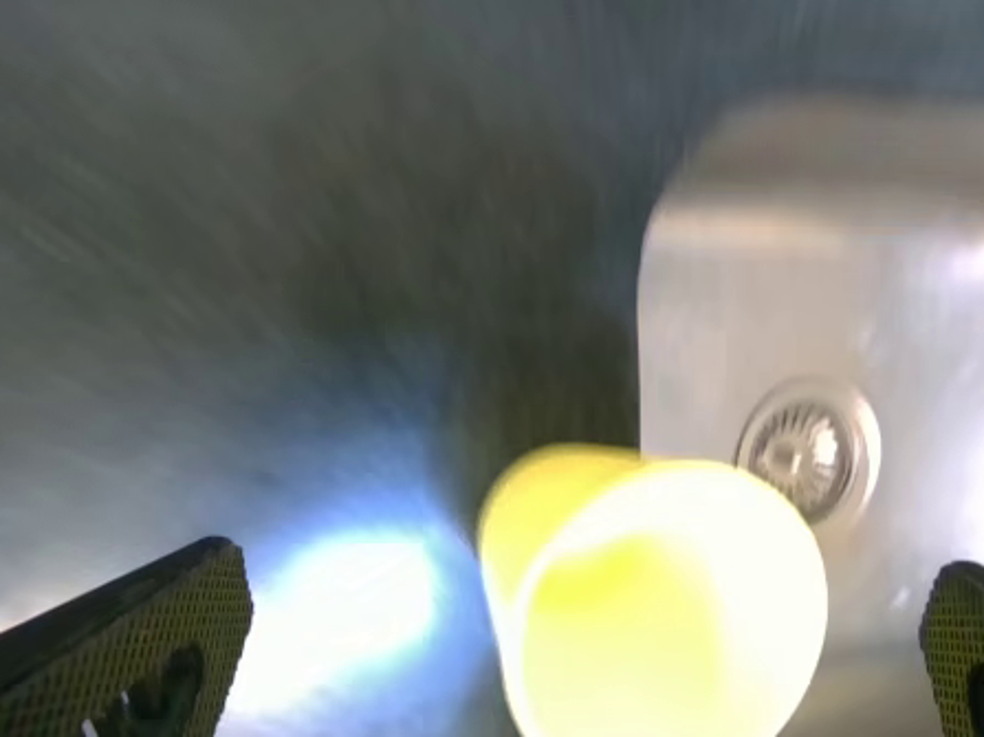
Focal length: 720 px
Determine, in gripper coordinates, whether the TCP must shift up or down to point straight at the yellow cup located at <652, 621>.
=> Shift down.
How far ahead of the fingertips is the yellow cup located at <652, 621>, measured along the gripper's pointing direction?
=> Roughly 3.3 inches.
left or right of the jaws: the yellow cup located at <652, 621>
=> Should be right.
